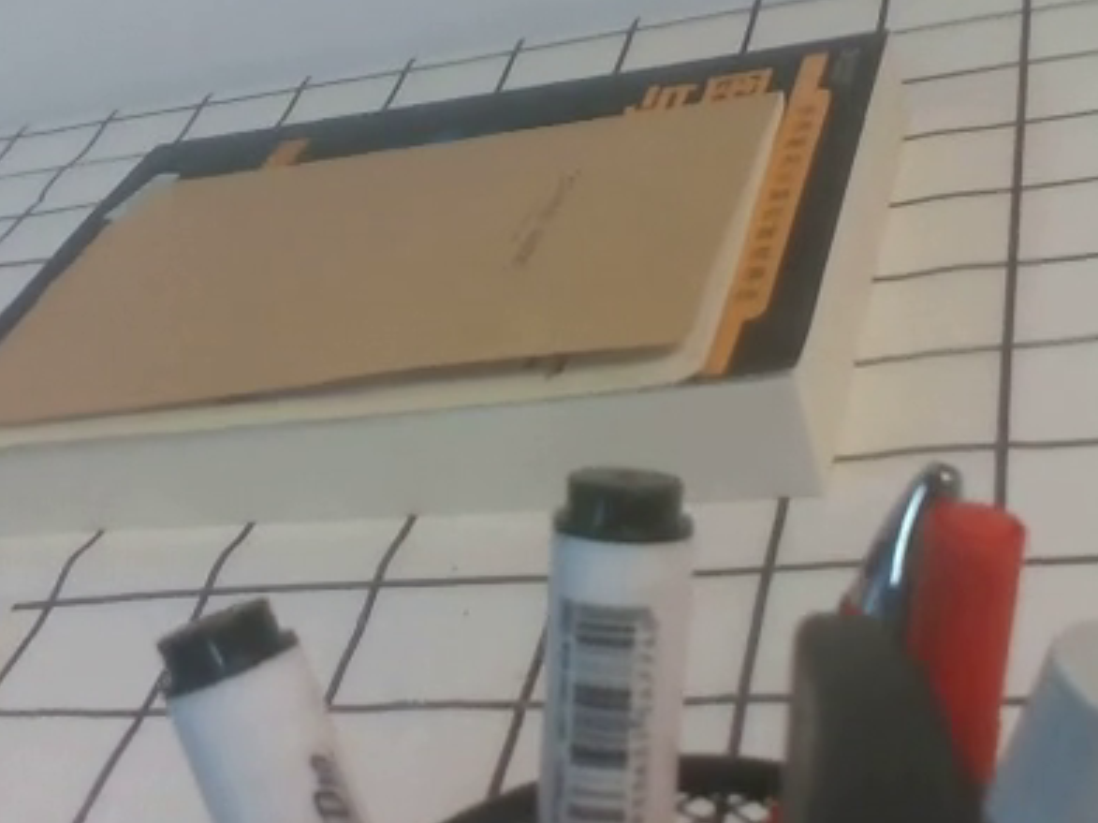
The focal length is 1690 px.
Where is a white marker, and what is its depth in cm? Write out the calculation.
Pixel: (619, 602)
Opposite edges: (542, 764), (676, 772)
Size in pixels = √((676 − 542)² + (772 − 764)²) = 134 px
Actual size ≈ 1.4 cm
Depth = focal length × actual size ÷ size in pixels = 1690 × 1.4 ÷ 134 = 17.7 cm
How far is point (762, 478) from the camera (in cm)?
39.3
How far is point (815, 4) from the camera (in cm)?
62.8
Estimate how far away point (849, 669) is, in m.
0.10
